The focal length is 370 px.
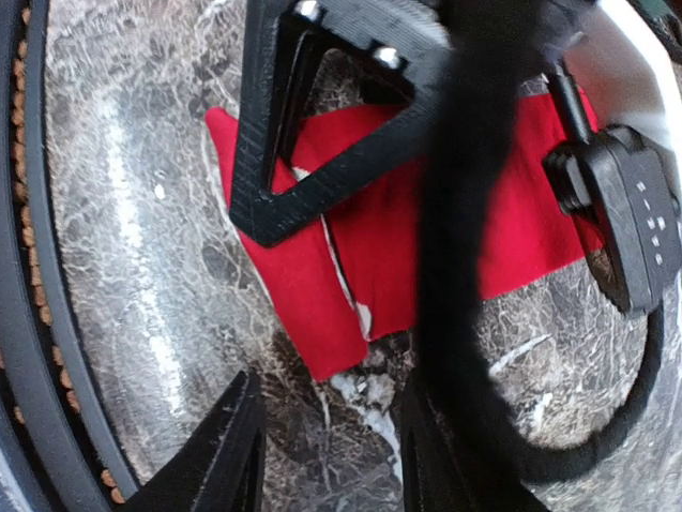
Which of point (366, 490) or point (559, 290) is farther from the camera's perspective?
point (559, 290)

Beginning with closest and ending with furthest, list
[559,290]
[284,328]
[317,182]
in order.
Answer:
[317,182] < [284,328] < [559,290]

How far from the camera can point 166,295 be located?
0.111 metres

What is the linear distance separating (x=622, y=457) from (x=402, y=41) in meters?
0.263

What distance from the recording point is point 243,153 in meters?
0.093

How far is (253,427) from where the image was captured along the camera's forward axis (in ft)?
0.229

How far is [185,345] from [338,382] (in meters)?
0.054

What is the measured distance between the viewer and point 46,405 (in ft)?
0.316

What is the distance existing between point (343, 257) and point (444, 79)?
2.78 inches

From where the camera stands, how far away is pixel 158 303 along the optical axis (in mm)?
110

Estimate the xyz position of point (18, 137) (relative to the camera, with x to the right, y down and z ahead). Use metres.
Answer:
(-0.126, -0.047, 0.100)

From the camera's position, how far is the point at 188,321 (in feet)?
0.369

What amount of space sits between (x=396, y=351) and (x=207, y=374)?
6.7 centimetres

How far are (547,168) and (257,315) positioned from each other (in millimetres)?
102

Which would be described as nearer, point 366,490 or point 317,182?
point 317,182

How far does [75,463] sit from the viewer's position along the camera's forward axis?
0.319ft

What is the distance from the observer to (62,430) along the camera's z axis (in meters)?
0.097

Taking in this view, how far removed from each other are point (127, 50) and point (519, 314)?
0.631 feet

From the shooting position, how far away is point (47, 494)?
0.092 meters

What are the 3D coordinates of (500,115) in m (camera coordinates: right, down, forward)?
(0.032, -0.028, 0.066)

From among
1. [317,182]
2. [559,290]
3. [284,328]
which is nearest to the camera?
[317,182]

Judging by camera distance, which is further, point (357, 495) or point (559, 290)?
point (559, 290)

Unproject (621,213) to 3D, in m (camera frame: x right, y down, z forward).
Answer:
(0.068, -0.010, 0.071)
